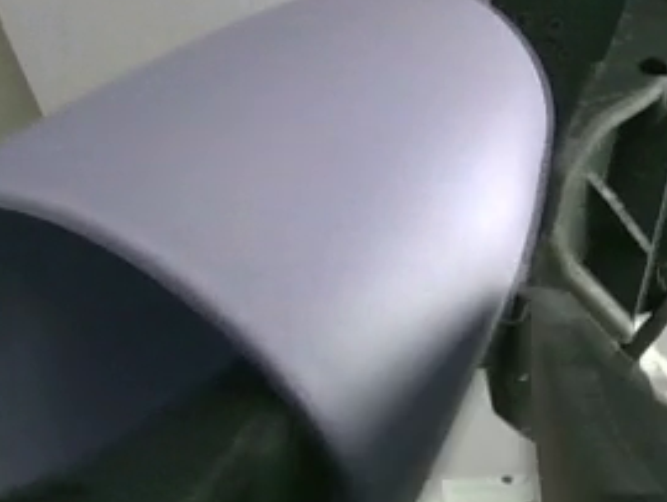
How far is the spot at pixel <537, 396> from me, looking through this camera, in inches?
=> ~4 in.
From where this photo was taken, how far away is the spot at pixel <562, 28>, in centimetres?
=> ~26 cm.
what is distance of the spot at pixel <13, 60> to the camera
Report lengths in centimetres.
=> ~73 cm.
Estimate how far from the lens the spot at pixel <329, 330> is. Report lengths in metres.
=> ~0.11 m.
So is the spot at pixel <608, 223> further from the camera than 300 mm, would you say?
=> No.
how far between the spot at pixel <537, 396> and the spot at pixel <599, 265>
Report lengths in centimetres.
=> ~14 cm.
